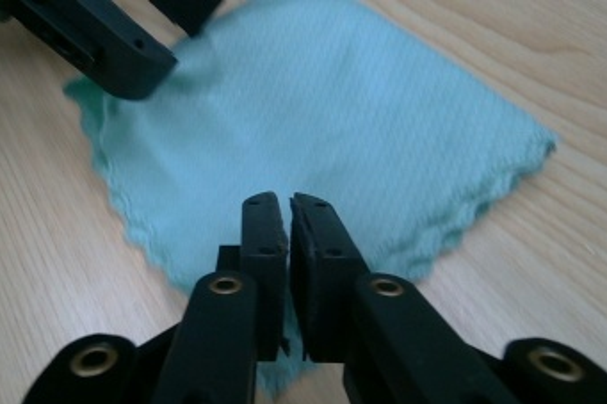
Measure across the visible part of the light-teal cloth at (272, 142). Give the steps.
Actual size ≈ 16.3 cm
Edge pixels: (93, 152), (544, 128)
Size in pixels = sqrt((544 - 93)^2 + (152 - 128)^2) = 452 px
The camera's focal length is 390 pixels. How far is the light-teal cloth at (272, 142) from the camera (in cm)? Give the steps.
Depth = focal length * actual size / size in pixels = 390 * 16.3 / 452 = 14.1 cm
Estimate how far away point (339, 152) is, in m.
0.136
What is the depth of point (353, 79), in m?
0.149
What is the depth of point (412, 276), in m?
0.114
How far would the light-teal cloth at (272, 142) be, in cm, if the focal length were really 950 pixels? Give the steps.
Depth = focal length * actual size / size in pixels = 950 * 16.3 / 452 = 34.3 cm
